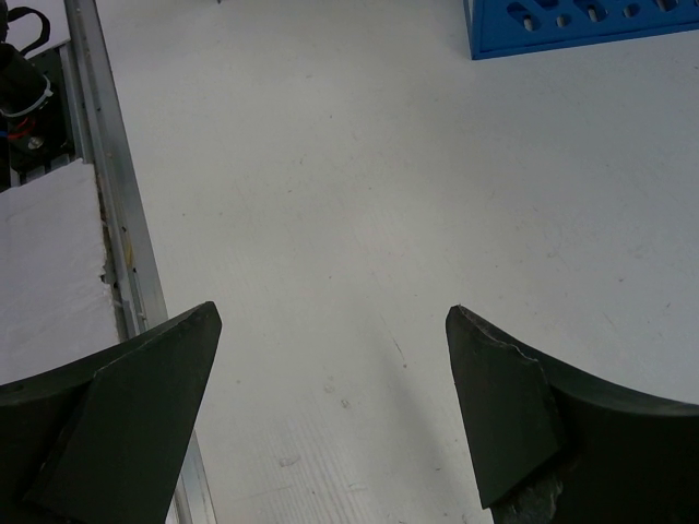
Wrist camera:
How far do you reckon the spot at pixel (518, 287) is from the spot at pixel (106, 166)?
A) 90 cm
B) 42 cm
B)
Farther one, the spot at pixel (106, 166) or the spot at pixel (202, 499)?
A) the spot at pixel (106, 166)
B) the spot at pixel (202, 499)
A)
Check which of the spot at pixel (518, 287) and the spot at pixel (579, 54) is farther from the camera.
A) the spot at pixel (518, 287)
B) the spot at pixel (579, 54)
B)
